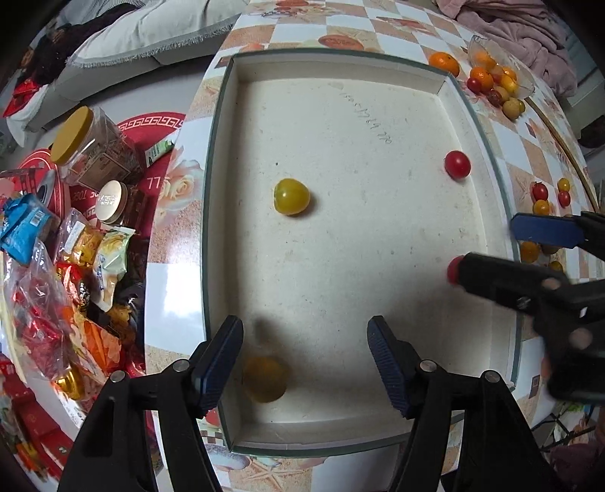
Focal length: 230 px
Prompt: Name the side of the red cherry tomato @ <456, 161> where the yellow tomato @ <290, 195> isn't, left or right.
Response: Right.

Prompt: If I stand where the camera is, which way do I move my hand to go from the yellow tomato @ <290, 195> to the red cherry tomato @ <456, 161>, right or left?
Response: Right.

